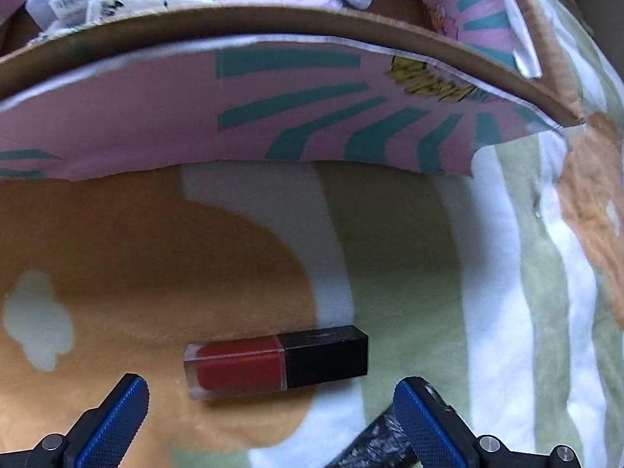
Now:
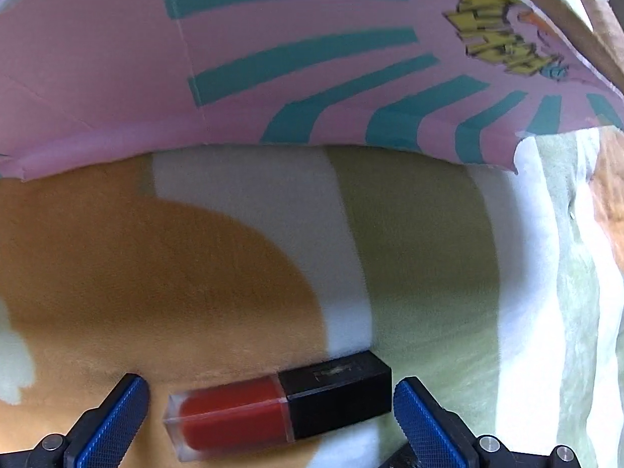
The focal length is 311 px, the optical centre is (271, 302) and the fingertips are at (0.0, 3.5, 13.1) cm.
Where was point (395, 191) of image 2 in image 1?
[369, 194]
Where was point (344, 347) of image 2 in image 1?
[331, 316]
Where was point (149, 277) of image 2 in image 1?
[178, 257]
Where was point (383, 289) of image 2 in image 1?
[359, 270]
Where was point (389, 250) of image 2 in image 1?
[364, 239]
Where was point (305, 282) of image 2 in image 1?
[299, 263]
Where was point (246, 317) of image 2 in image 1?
[253, 289]
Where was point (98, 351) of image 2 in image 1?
[132, 317]
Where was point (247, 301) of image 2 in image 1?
[254, 277]
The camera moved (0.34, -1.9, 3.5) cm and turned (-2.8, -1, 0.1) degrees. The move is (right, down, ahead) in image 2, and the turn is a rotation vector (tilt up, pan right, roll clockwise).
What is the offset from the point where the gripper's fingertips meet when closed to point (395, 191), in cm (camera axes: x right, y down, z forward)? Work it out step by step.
Match in image 1: (369, 194)
Lens distortion: too large to triangulate
Depth ≈ 11.6 cm
Right of the camera ≈ 5.1 cm
Down from the camera ≈ -4.6 cm
Offset = (right, down, depth) - fingertips = (5.1, -4.6, 11.6) - (0.0, 3.5, 13.1) = (5.1, -8.1, -1.5) cm
Between the fingers? no
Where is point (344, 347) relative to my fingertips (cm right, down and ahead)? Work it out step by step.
Match in image 1: (331, 316)
Lens distortion: small
With the camera's turn undone = (331, 316) rotated by (2.8, 1, -0.1) degrees = (337, 301)
Parallax in y = 301 - 347 = -46 px
Pixels from centre = 301 - 302 = -1 px
Depth = (focal length × move down - pixels from centre × move ahead) / parallax = (311 × (-1.9) - (-1) × 3.5) / (-46) = (-590.9 - (-3.5)) / (-46) = -587.4 / (-46) = 12.8 cm
Right of the camera = (x - centre x) × depth / focal length = (344 - 271) × 12.8 / 311 = 3.0 cm
Down from the camera = (y - centre y) × depth / focal length = (347 - 302) × 12.8 / 311 = 1.9 cm
Offset = (right, down, depth) - fingertips = (3.0, 1.9, 12.8) - (0.0, 3.5, 13.1) = (3.0, -1.6, -0.3) cm
Between the fingers? maybe
